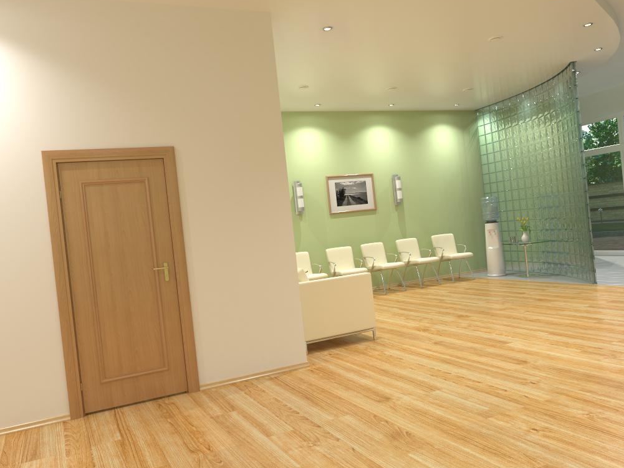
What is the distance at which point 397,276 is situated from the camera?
34.7 feet

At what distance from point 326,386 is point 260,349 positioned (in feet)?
2.63

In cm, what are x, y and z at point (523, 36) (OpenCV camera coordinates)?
(259, -242, 676)

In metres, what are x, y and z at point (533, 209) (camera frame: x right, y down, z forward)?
(4.10, -0.46, 10.24)

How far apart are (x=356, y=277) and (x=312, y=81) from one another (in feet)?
10.8

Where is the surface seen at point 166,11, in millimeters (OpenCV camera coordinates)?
(-1253, -1921, 4757)

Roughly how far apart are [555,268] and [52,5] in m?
8.72

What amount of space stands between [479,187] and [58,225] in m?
9.05

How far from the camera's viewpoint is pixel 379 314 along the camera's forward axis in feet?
25.1

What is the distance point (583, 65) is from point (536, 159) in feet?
6.36

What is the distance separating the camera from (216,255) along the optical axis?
4.88 metres

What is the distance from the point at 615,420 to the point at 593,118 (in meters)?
10.4

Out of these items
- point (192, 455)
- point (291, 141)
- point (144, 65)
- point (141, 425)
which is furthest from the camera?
point (291, 141)

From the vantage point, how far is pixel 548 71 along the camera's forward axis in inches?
345

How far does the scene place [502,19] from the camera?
6044mm

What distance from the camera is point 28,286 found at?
424cm

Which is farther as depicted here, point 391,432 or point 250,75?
point 250,75

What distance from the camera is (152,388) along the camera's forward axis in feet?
15.2

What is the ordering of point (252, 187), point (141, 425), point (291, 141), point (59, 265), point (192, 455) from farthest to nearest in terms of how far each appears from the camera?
point (291, 141), point (252, 187), point (59, 265), point (141, 425), point (192, 455)

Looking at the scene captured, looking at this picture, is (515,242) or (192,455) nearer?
(192,455)

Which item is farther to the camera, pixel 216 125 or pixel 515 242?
pixel 515 242

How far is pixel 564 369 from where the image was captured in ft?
14.2

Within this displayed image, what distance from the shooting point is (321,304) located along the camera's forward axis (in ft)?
19.0
